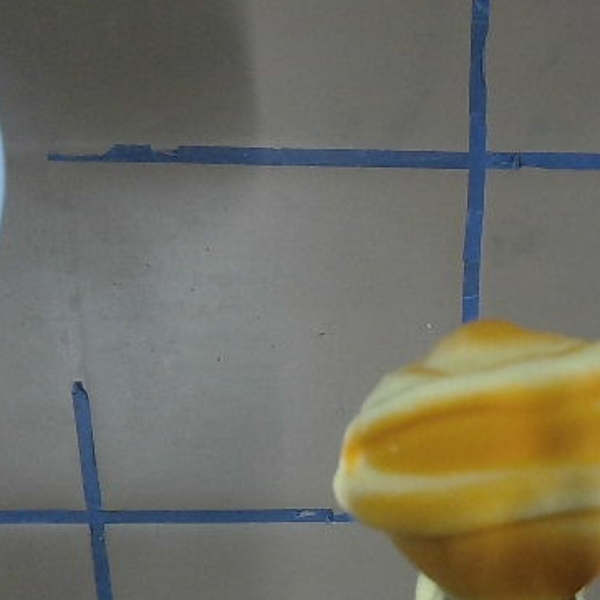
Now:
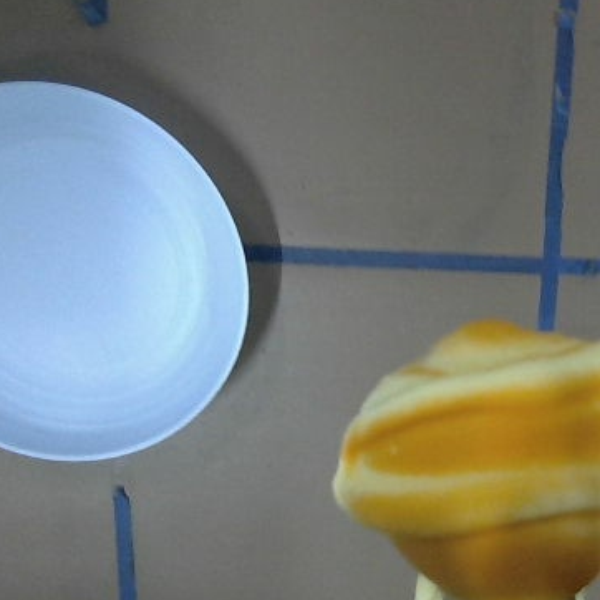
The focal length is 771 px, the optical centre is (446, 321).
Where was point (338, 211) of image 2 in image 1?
[271, 110]
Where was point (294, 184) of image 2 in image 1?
[226, 85]
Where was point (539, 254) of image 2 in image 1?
[466, 149]
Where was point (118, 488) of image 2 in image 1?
[76, 383]
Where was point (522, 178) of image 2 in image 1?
[446, 73]
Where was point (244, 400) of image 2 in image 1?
[191, 297]
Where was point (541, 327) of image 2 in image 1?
[471, 220]
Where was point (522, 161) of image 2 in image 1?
[446, 57]
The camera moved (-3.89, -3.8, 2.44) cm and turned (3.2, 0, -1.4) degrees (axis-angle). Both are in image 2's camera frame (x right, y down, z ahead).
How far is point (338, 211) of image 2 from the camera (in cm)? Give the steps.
In image 1: (271, 110)
Lens distortion: small
Without the rotation = (271, 110) rotated by (-3.2, 0, 1.4) degrees = (278, 152)
Parallax in x = 278 - 338 = -60 px
Pixels from centre = 278 - 446 = -168 px
Depth = (focal length * move right - pixels from centre * move ahead) / parallax = (771 * (-3.89) - (-168) * 2.44) / (-60) = (-2999.19 - (-409.92)) / (-60) = -2589.27 / (-60) = 43.2 cm
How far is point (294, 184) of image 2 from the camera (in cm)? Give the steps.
In image 1: (226, 85)
Lens distortion: small
Without the rotation = (226, 85) rotated by (-3.2, 0, 1.4) degrees = (235, 126)
Parallax in x = 235 - 294 = -59 px
Pixels from centre = 235 - 446 = -211 px
Depth = (focal length * move right - pixels from centre * move ahead) / parallax = (771 * (-3.89) - (-211) * 2.44) / (-59) = (-2999.19 - (-514.84)) / (-59) = -2484.35 / (-59) = 42.1 cm
